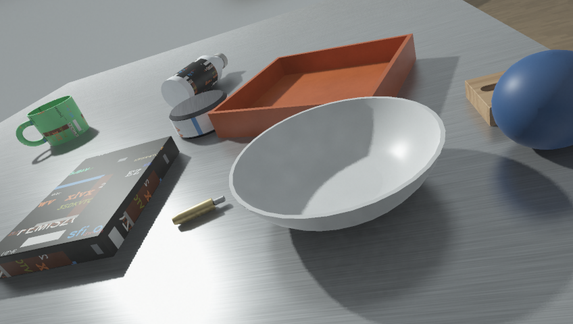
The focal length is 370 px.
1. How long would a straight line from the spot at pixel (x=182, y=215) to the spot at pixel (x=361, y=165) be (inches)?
approximately 6.3 inches
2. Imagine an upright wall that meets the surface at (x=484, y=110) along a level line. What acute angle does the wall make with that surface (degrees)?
approximately 0 degrees
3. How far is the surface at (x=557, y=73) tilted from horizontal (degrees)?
approximately 36 degrees
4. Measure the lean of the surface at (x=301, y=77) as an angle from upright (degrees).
approximately 90 degrees
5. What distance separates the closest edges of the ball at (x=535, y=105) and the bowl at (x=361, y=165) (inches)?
approximately 1.5 inches
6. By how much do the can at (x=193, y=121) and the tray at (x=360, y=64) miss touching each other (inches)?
approximately 0.3 inches
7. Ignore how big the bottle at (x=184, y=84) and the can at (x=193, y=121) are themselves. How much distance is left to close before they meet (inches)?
approximately 2.3 inches
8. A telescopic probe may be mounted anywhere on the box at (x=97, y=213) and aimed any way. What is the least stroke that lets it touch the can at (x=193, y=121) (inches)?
approximately 1.1 inches
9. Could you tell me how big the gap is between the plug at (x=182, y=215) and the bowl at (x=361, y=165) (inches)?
approximately 1.5 inches
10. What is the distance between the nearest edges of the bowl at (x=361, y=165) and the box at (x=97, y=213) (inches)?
approximately 4.8 inches
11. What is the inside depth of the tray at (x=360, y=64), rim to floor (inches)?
approximately 1.1 inches
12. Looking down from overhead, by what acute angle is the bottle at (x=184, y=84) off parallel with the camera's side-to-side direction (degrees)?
approximately 69 degrees
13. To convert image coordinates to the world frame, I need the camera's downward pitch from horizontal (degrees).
approximately 29 degrees
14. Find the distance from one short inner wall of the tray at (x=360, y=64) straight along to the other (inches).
approximately 7.7 inches
